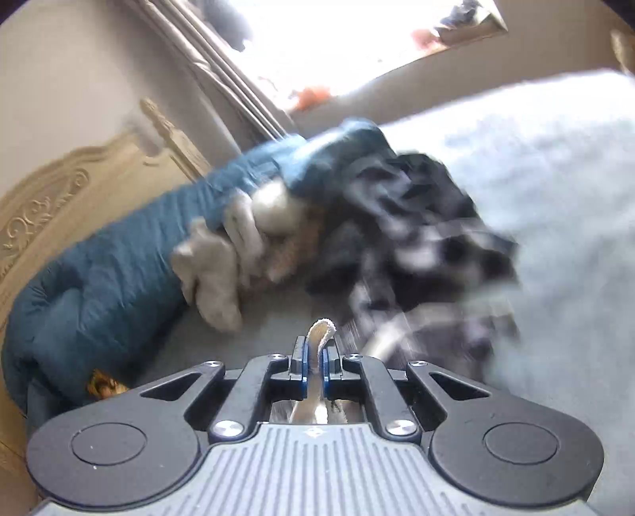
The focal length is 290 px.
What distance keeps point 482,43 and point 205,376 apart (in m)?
1.682

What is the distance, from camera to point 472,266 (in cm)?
32.4

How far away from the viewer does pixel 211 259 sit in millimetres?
618

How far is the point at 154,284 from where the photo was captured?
0.709m

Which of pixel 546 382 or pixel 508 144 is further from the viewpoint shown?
pixel 508 144

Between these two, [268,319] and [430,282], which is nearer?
[430,282]

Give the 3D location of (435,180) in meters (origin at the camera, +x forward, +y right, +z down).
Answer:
(0.434, 0.192, -0.146)

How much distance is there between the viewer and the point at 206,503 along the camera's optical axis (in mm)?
37

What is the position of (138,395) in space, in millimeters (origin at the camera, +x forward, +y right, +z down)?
(61, -45, 32)

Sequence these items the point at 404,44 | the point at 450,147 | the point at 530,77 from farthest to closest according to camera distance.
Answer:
the point at 404,44 → the point at 530,77 → the point at 450,147

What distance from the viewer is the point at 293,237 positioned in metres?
0.559

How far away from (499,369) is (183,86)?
6.683 ft

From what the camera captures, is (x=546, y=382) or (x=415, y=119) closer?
(x=546, y=382)

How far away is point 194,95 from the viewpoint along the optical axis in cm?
153.3

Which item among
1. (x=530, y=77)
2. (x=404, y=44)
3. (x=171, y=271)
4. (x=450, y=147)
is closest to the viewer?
(x=450, y=147)

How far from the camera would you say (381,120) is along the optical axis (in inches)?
58.65

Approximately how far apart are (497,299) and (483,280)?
0.034 metres

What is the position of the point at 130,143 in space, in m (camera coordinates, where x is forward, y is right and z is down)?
(1.155, -0.925, -0.633)

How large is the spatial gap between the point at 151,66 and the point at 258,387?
2020 millimetres

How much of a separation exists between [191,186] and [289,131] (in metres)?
0.908

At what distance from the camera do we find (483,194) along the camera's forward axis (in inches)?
16.10

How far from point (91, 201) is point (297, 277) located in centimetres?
111.6

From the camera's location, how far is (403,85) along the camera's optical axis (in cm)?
131.1
